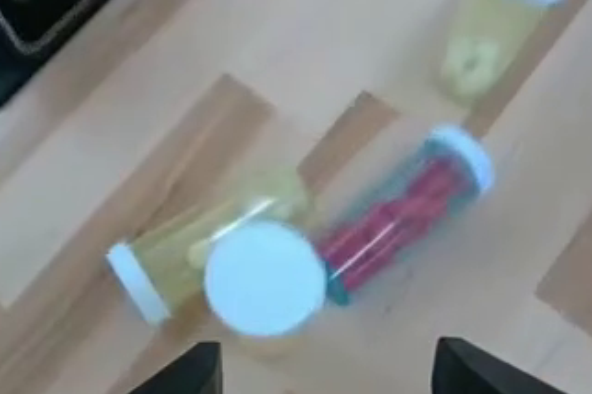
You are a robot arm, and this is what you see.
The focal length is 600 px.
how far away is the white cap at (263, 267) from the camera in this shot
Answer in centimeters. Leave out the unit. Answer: 13.3
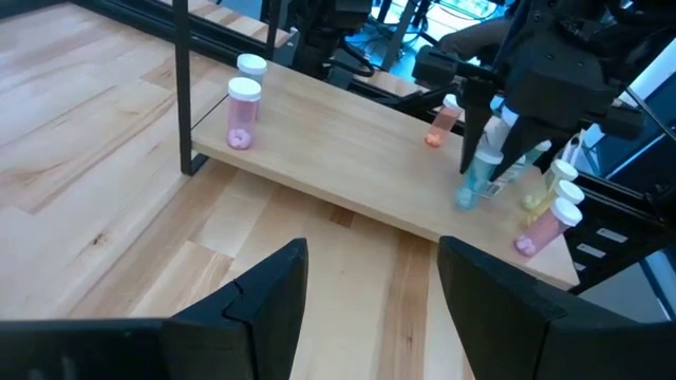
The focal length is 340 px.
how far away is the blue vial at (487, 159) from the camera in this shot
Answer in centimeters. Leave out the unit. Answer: 30.8
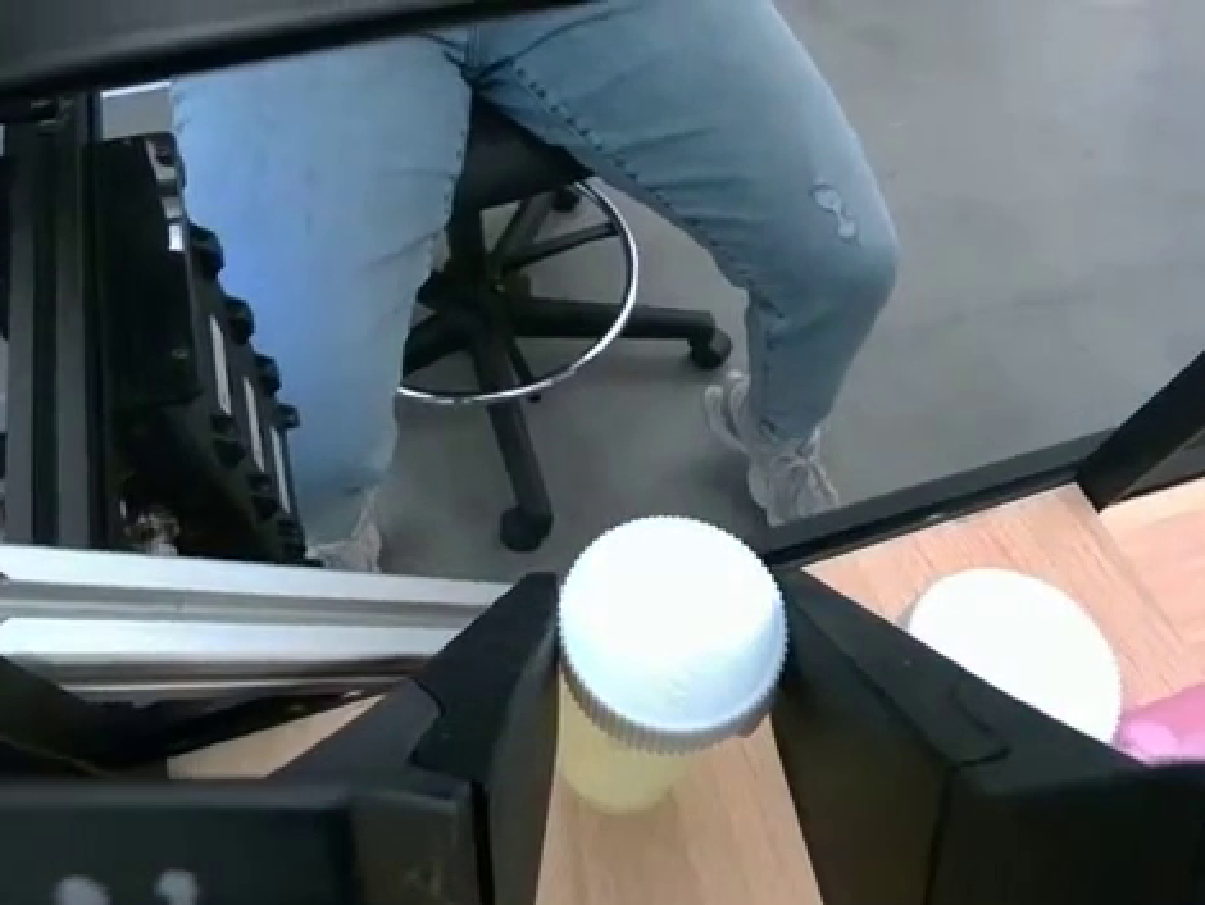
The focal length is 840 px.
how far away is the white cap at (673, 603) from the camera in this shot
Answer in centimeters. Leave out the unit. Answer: 9.4
